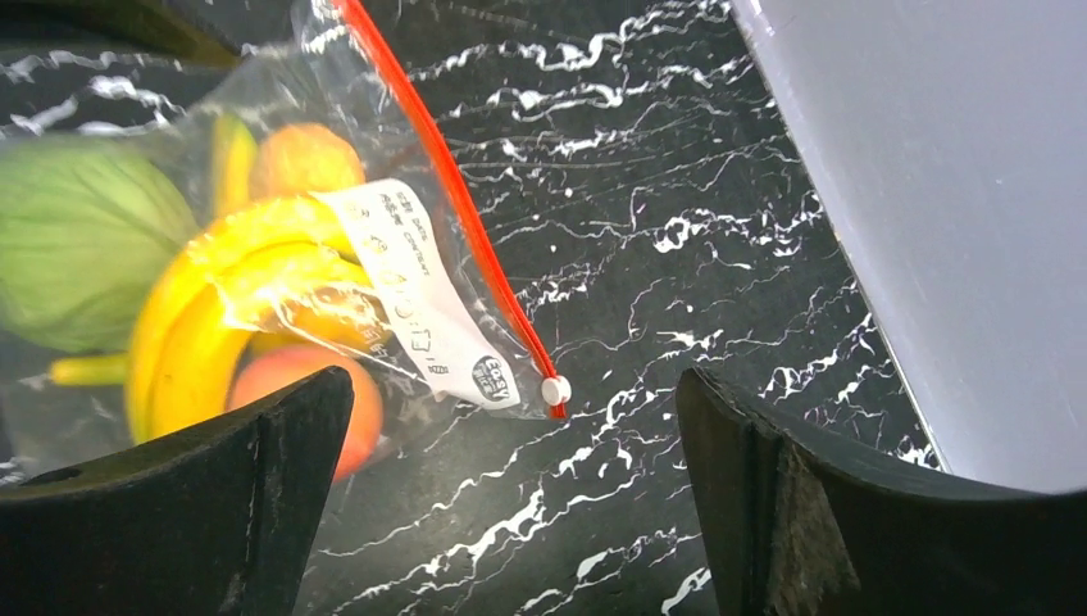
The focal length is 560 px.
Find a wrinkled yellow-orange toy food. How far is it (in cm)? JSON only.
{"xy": [307, 161], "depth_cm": 27.9}
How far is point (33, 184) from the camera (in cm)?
23.0
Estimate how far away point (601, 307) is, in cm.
42.5
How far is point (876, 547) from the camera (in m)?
0.064
